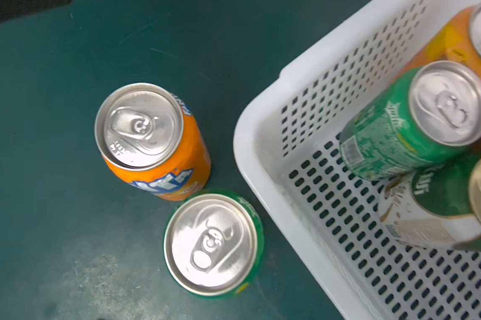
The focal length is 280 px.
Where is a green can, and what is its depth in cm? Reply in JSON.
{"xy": [427, 116], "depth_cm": 18.1}
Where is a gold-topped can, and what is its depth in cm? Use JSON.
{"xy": [480, 202], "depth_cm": 17.5}
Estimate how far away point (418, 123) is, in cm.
17.9
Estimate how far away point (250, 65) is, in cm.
32.3
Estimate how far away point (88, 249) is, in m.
0.276
